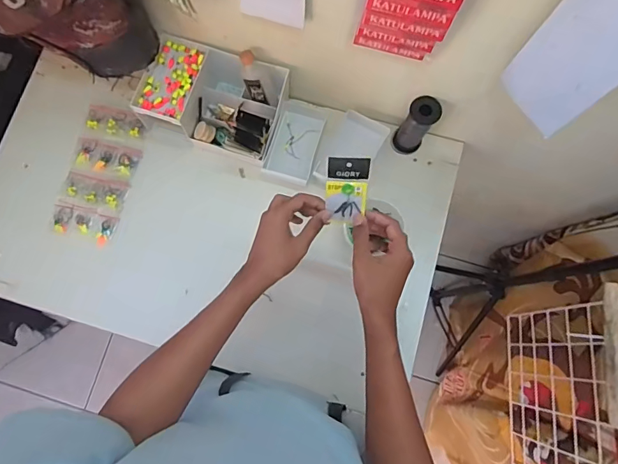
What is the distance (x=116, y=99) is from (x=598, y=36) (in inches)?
28.84

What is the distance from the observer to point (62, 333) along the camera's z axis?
1335 mm

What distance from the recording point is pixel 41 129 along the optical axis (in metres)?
0.779

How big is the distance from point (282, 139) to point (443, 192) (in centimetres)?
30.0

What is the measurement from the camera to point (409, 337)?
29.16 inches

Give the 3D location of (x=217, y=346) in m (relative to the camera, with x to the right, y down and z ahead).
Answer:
(-0.106, 0.132, 0.499)

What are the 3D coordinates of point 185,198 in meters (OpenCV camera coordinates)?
(-0.219, -0.060, 0.758)

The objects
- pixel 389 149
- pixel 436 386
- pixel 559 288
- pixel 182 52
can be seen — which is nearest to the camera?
pixel 182 52

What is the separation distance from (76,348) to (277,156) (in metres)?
1.007

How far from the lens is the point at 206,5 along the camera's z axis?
0.615 metres

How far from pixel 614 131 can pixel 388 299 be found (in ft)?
1.977

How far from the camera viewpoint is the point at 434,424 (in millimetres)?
1279

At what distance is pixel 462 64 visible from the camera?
63.7 centimetres

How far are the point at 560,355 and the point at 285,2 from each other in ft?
2.410

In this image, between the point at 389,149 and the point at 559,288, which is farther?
the point at 559,288

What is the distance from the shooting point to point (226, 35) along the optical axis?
674 mm

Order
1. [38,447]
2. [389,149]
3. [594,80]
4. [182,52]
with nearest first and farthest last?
[38,447], [594,80], [182,52], [389,149]

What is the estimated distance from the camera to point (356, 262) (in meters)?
0.535

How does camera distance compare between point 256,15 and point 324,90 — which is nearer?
point 256,15

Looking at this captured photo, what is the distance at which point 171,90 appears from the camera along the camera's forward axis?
2.334ft

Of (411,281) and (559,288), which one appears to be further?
(559,288)

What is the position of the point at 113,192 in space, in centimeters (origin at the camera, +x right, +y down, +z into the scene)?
(-34.8, -7.0, 74.7)

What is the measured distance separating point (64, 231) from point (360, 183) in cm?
53.2
